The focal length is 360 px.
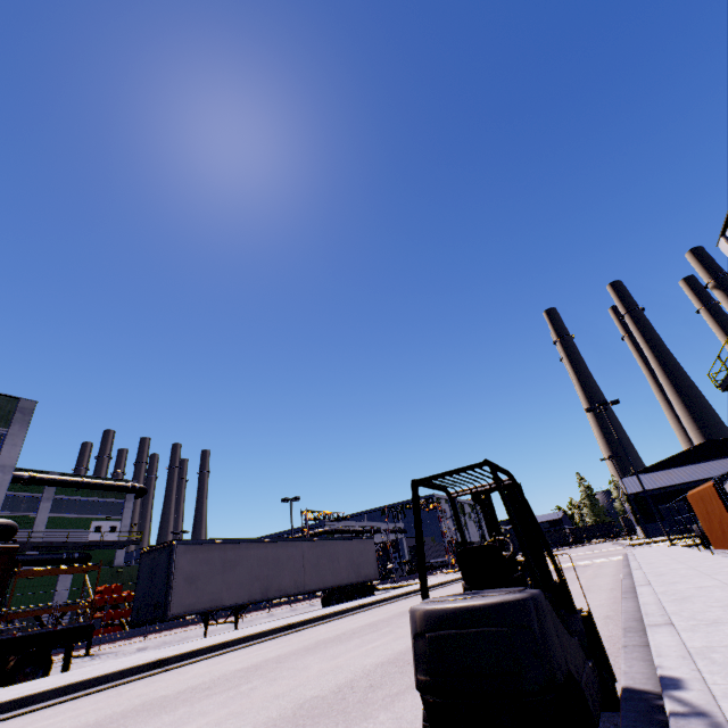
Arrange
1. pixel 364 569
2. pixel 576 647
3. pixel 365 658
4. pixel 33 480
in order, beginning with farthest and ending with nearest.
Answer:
pixel 33 480 → pixel 364 569 → pixel 365 658 → pixel 576 647

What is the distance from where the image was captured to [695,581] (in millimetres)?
8227

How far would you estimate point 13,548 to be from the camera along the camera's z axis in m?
18.5

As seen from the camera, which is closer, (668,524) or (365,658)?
(365,658)

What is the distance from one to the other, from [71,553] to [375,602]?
3393 cm

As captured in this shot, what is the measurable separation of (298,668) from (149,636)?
16.7m

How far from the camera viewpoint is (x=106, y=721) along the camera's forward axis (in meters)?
5.83

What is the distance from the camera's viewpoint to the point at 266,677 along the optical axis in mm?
7066

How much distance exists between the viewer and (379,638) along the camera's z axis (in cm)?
924

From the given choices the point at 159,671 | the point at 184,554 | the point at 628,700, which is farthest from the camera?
the point at 184,554

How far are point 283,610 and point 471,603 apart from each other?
2780 cm

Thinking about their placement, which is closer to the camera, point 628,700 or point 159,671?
point 628,700

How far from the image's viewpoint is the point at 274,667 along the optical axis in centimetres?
788

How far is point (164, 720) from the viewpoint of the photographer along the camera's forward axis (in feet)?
17.7

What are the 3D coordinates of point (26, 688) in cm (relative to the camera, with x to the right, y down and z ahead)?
(-783, 753, 845)

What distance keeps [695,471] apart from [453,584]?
138ft

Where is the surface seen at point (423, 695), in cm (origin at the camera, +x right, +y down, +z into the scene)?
(43, 241, 264)

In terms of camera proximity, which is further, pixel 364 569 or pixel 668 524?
pixel 668 524

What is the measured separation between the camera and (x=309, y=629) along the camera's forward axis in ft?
43.7

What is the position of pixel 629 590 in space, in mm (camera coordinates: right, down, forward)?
(7189, 6142, 9852)

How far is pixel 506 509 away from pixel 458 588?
21.7m

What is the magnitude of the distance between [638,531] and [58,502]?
8495 centimetres

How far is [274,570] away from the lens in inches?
741
